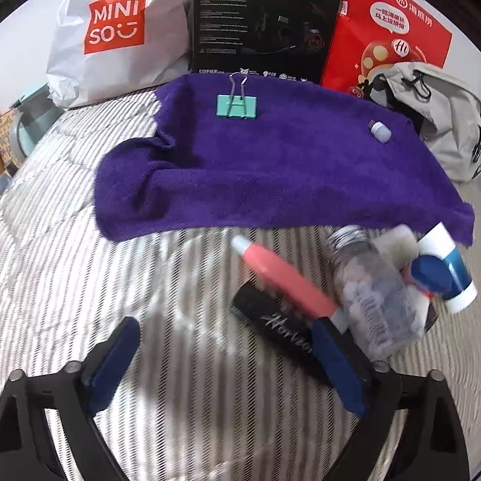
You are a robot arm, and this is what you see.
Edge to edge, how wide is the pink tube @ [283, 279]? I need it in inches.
0.6 inches
